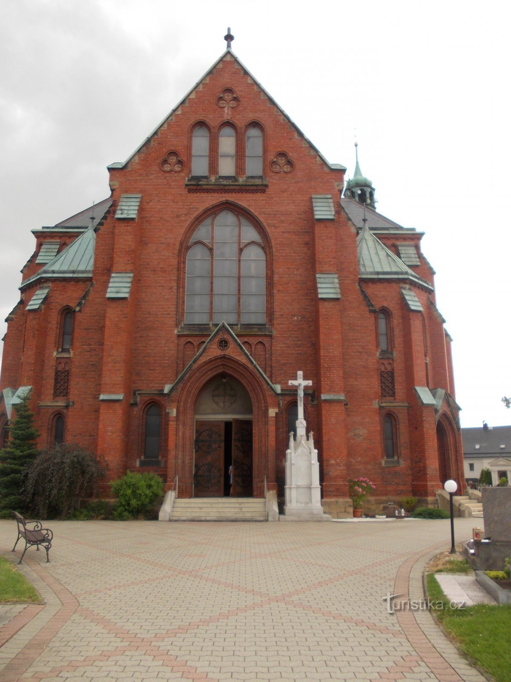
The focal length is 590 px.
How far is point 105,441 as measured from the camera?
20875 mm

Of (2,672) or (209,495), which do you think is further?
(209,495)

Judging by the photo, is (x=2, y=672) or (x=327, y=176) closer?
(x=2, y=672)

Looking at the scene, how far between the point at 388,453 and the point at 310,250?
8.72m

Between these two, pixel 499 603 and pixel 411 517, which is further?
pixel 411 517

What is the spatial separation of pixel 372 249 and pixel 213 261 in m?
7.75

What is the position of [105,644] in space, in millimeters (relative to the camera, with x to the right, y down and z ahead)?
(-1617, 3278, 6379)

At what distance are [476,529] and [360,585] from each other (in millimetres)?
2957

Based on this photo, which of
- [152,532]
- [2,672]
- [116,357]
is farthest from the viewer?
[116,357]

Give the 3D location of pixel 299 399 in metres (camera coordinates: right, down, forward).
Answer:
(1.54, 2.03, 20.64)

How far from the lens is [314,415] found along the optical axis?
22.4 meters

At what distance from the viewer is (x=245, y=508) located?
19.7 m

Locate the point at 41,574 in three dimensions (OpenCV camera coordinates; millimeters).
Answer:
(-3699, 4030, 10188)

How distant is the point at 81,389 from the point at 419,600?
16931mm

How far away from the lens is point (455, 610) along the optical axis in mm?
7621

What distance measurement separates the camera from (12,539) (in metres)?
14.5

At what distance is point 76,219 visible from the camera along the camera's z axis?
3519 centimetres

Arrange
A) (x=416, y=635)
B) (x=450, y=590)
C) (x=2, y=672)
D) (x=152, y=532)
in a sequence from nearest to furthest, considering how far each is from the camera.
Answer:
(x=2, y=672), (x=416, y=635), (x=450, y=590), (x=152, y=532)

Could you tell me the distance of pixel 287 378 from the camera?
74.1 feet

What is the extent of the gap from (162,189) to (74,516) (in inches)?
513

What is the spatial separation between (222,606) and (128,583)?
2.22m

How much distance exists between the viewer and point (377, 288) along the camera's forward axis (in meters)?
25.5

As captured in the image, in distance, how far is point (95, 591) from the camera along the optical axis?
8875 millimetres
